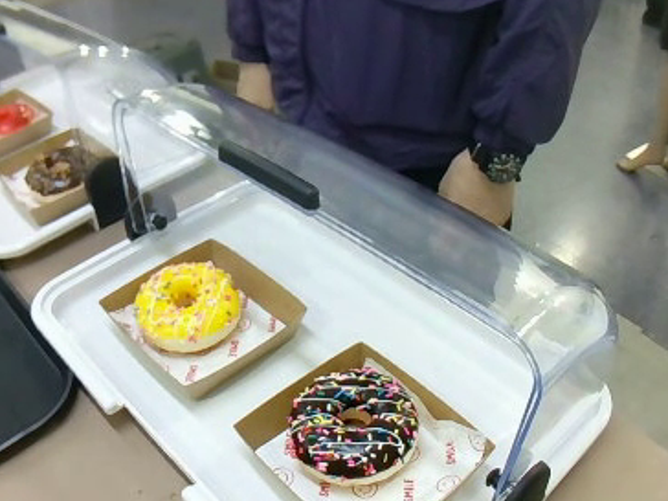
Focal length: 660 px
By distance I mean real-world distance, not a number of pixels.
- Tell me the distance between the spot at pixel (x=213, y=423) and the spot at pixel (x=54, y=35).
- About 49.1 centimetres.
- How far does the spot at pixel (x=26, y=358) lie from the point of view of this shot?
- About 55.0 centimetres.
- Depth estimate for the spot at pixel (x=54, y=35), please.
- About 69.5 centimetres.
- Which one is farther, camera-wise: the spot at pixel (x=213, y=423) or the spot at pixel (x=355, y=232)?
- The spot at pixel (x=213, y=423).
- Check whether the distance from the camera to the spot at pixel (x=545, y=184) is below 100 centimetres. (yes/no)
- No.
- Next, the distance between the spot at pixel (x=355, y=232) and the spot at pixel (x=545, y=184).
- About 216.3 centimetres.
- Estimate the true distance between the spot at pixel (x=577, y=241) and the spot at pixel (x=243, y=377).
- About 183.4 centimetres.
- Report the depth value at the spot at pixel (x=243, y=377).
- About 53.4 centimetres.
